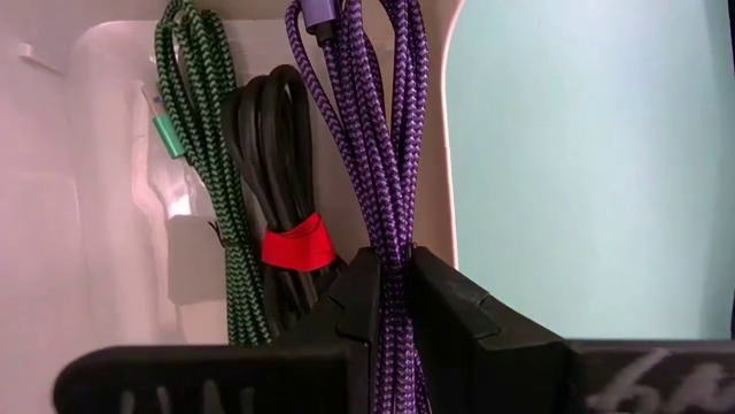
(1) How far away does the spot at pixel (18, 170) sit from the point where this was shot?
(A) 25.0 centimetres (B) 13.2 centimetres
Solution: B
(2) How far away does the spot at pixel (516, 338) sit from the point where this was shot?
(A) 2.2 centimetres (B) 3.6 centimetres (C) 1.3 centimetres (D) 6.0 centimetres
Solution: D
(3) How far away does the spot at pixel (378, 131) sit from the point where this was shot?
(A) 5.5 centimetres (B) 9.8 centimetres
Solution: B
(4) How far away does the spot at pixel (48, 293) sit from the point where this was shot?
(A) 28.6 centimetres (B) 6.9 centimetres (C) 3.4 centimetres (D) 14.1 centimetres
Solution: D
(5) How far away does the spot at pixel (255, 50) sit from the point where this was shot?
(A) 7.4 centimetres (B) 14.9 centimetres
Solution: B
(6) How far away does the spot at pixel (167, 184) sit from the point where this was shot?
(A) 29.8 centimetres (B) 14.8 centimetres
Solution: B
